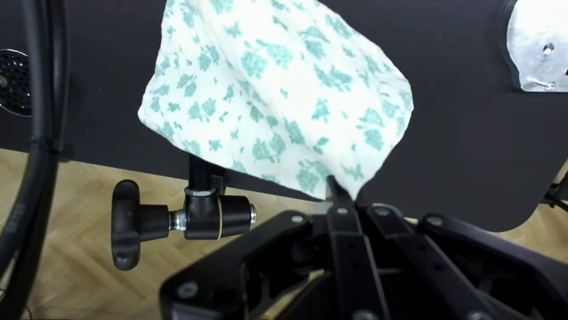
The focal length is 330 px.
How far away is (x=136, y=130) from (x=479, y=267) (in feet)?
1.663

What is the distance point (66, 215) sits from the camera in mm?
1437

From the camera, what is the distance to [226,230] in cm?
30.6

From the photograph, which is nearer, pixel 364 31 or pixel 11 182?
pixel 364 31

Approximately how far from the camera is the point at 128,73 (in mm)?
472

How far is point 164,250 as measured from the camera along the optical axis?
1.525m

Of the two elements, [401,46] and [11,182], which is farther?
[11,182]

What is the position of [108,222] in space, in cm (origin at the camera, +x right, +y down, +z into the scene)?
(-79.2, 27.2, 145.4)

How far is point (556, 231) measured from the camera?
1609 millimetres

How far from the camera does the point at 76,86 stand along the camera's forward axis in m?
0.478

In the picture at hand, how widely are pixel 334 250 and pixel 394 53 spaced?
1.446 feet

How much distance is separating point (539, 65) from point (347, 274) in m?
0.540

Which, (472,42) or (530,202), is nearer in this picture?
(472,42)

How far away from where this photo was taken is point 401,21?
45.3cm

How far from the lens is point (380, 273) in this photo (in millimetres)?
97

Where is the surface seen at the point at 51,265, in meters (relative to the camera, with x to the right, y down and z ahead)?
(-1.117, 0.493, 1.552)

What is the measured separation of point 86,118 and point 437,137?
55.4cm

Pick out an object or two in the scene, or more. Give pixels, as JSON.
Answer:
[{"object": "towel", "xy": [275, 89]}]
